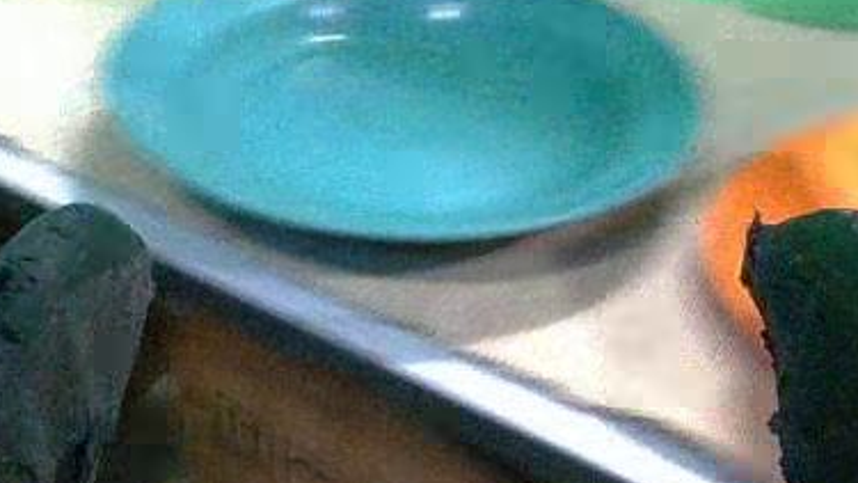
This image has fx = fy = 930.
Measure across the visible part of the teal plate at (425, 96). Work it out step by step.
Physical span ≈ 20.7 cm
Endpoints: (106, 96), (694, 96)
Apparent span = 694 − 106 = 588 px
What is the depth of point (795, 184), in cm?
30.6
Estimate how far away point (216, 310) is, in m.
0.294
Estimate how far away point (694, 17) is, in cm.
47.7
